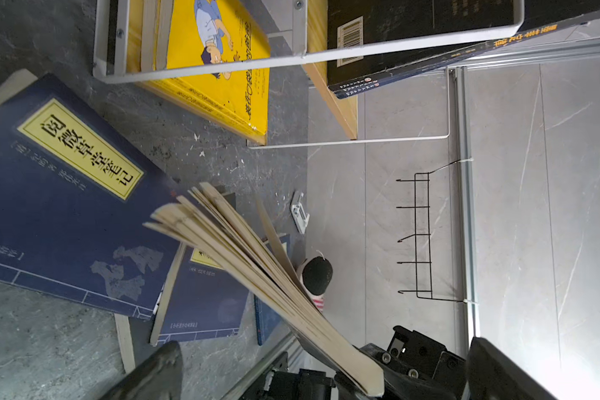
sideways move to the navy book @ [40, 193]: left: 21.0 centimetres
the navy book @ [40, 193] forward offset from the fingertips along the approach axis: 13.2 centimetres
